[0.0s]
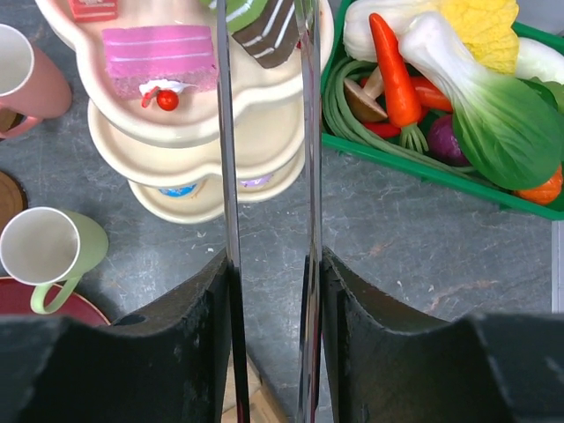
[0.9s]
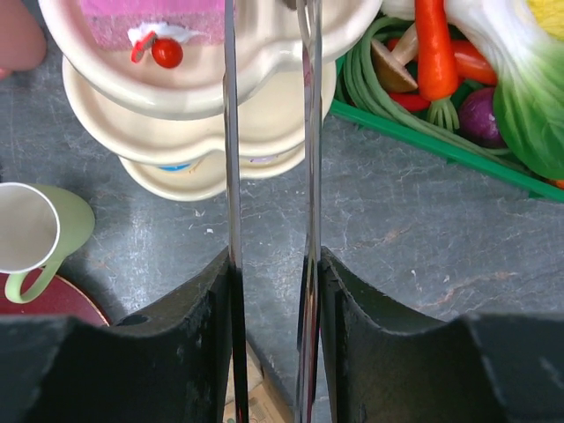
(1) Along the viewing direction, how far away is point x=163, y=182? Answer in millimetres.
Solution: approximately 406 millimeters
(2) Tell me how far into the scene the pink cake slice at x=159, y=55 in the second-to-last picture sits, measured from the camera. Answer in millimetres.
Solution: approximately 207 millimeters
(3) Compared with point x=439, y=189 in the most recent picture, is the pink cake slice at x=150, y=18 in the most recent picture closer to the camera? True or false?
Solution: true
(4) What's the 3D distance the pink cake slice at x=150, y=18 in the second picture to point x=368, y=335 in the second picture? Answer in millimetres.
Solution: approximately 154 millimeters
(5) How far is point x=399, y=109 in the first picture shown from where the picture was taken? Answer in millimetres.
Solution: approximately 436 millimeters
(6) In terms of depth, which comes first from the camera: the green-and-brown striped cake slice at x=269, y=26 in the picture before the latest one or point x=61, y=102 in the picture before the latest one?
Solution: the green-and-brown striped cake slice at x=269, y=26 in the picture before the latest one
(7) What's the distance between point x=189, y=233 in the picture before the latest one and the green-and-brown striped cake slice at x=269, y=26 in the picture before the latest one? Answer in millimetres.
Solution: approximately 318 millimeters
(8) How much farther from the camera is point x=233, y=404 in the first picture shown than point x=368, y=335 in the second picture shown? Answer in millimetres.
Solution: 341 millimeters
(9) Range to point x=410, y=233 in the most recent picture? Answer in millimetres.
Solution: approximately 449 millimeters
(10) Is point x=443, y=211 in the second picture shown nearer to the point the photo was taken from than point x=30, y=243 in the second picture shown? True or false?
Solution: false
